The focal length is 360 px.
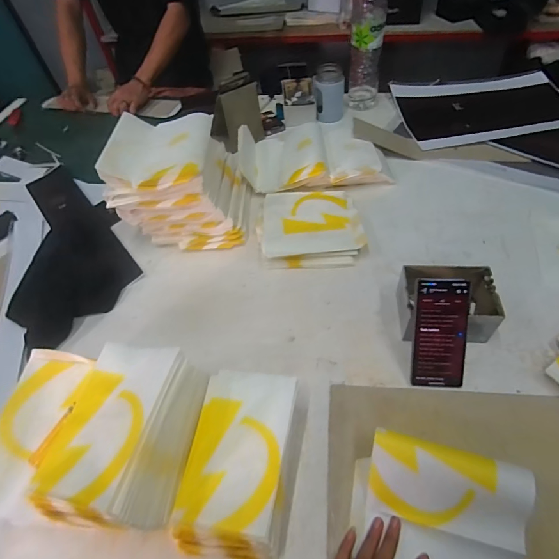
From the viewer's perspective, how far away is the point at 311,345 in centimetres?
59.4

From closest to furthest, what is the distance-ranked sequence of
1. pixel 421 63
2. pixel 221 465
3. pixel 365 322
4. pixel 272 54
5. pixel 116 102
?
1. pixel 221 465
2. pixel 365 322
3. pixel 116 102
4. pixel 421 63
5. pixel 272 54

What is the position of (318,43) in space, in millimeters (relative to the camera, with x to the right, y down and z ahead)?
(202, -1175, 1731)

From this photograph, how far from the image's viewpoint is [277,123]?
0.980 m

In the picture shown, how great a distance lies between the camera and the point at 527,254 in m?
0.642

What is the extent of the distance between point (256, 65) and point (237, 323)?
1.832 m

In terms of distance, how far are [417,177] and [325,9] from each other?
1.311m

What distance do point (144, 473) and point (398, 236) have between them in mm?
577

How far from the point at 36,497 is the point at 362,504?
0.364m

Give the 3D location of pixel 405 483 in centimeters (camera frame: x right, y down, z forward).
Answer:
(15.0, 24.0, 41.7)

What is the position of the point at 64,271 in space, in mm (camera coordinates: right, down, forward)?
(-413, -17, 720)

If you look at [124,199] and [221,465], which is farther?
[124,199]

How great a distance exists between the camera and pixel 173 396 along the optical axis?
443 millimetres

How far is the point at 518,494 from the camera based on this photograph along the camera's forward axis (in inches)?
14.84

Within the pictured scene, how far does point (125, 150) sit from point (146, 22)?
806 millimetres

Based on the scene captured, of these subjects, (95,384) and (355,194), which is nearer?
(95,384)

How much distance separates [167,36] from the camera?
43.21 inches

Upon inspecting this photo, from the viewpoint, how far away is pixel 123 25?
4.006ft

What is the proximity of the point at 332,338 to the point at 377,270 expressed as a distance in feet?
0.558

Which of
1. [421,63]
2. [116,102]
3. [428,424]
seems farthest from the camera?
[421,63]

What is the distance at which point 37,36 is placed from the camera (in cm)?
211.8

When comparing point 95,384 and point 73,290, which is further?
point 73,290

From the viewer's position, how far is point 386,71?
4.850ft
